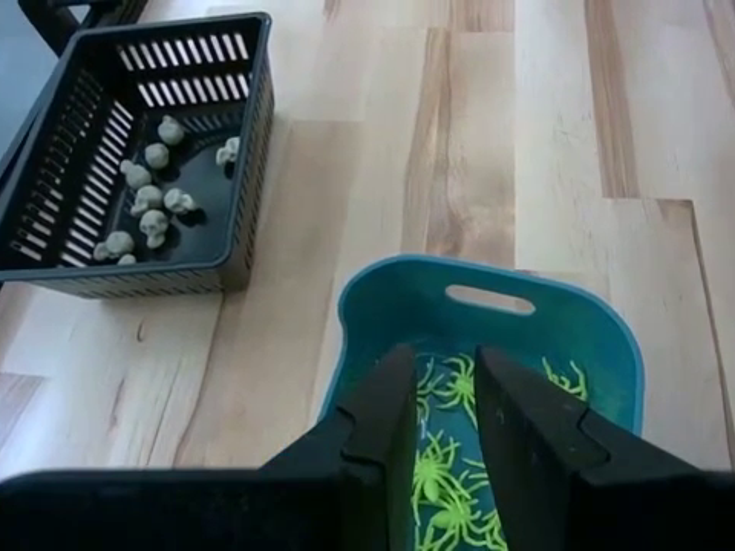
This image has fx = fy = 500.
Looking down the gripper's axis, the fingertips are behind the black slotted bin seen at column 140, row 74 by 8.4 in.
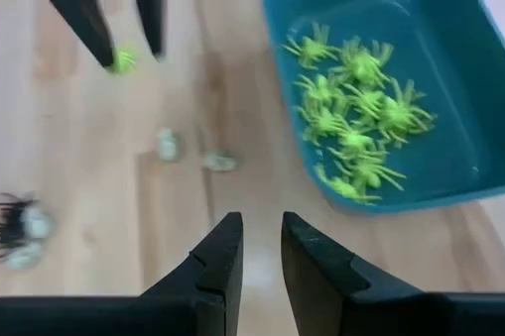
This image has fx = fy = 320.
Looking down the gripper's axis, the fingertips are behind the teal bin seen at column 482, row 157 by 2.2 in.
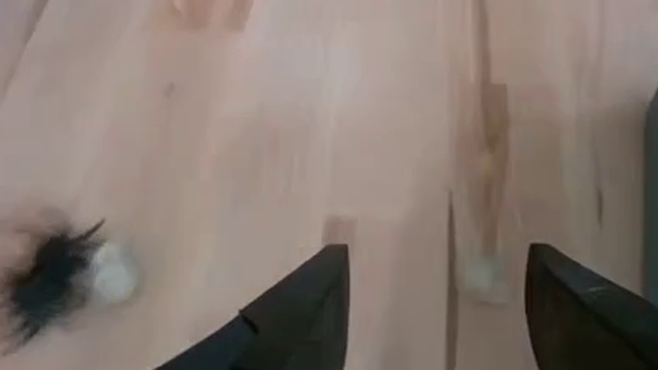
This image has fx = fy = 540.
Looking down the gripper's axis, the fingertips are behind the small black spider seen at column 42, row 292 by 2.0 in.
